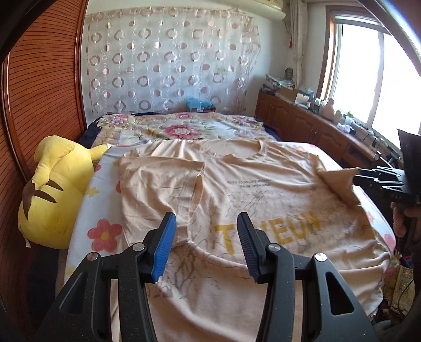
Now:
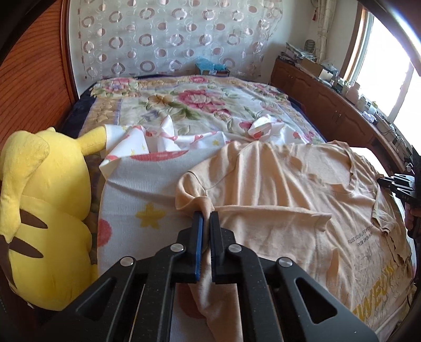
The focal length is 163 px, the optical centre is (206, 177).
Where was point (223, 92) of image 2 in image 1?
[202, 125]
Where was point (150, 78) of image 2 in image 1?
[144, 115]
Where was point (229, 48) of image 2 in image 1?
[214, 86]
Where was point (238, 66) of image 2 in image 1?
[224, 103]
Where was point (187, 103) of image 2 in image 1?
[171, 135]
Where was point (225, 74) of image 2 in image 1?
[211, 110]
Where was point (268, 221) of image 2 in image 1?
[162, 161]
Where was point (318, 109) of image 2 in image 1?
[296, 132]
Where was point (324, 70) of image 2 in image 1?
[299, 94]
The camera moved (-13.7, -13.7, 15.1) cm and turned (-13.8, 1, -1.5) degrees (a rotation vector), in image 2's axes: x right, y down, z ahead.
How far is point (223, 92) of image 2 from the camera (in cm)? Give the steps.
Same point in image 1: (202, 125)
Lens distortion: too large to triangulate
Estimated depth ≈ 89.5 cm
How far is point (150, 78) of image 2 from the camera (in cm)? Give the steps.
Same point in image 1: (144, 115)
Lens distortion: too large to triangulate
Estimated depth ≈ 89.7 cm
